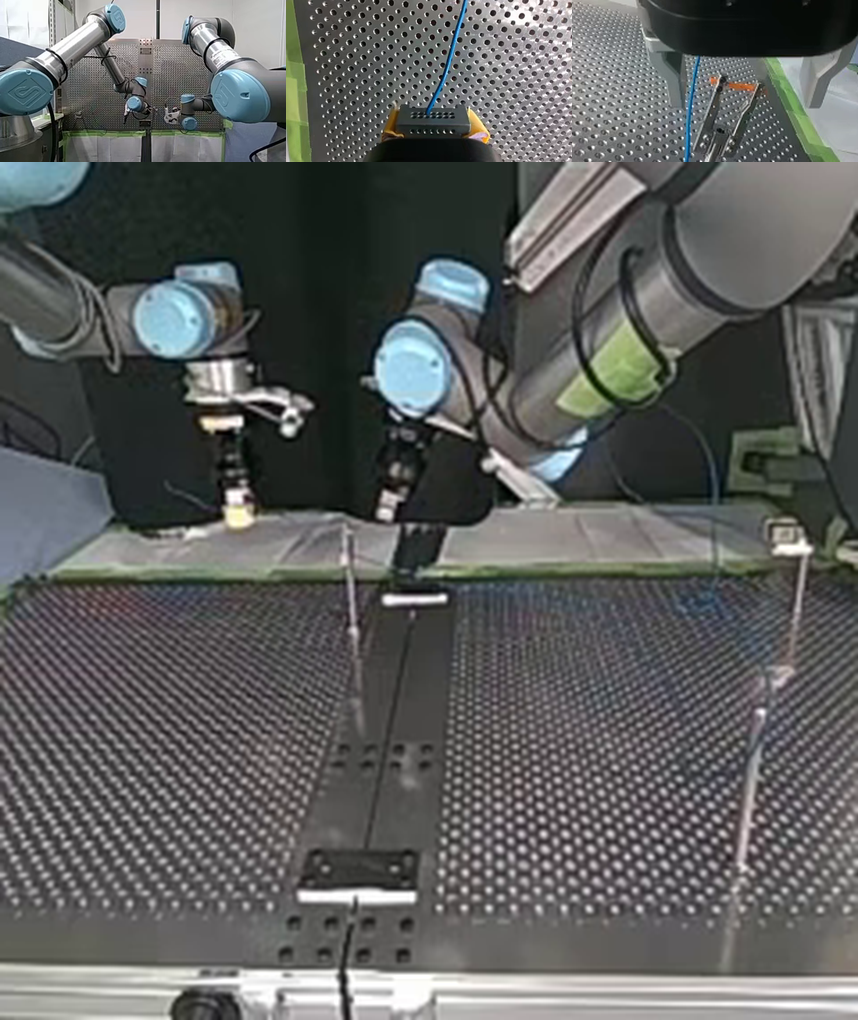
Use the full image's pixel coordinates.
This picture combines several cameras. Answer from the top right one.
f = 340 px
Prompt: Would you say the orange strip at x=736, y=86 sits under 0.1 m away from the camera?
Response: No

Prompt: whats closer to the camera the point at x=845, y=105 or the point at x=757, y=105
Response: The point at x=757, y=105

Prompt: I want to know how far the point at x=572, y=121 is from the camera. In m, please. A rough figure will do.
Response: 0.40 m

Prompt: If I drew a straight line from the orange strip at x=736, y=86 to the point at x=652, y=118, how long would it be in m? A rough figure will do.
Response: 0.25 m

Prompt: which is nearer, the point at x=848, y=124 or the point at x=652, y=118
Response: The point at x=652, y=118

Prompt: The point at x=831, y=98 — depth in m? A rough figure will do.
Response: 0.72 m

